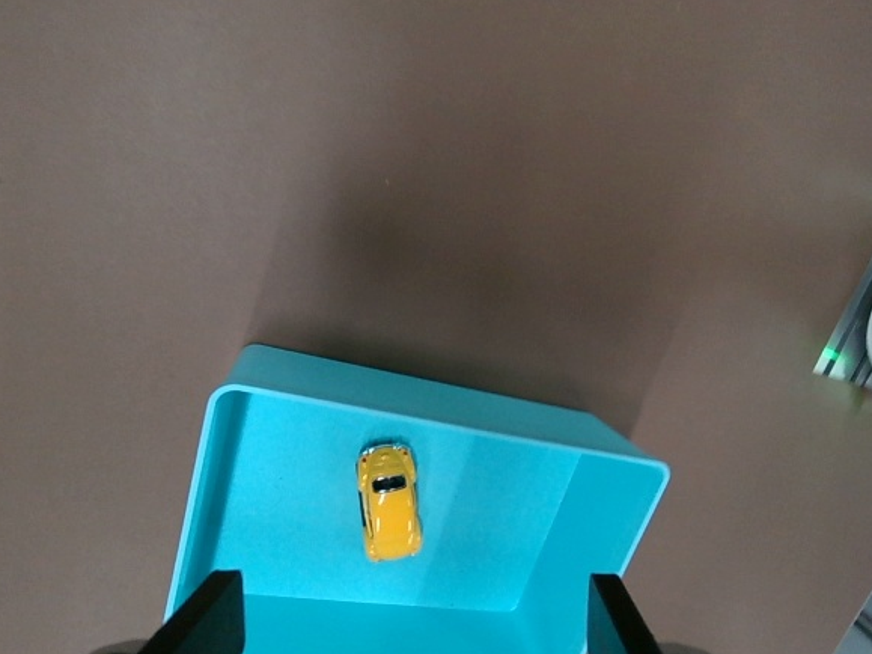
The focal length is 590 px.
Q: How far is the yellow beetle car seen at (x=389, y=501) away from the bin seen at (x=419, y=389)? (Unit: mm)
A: 99 mm
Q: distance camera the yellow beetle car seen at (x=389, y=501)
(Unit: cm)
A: 46.0 cm
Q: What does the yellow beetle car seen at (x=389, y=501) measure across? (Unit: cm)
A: 4.3 cm
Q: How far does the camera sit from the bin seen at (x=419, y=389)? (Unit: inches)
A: 16.8 in
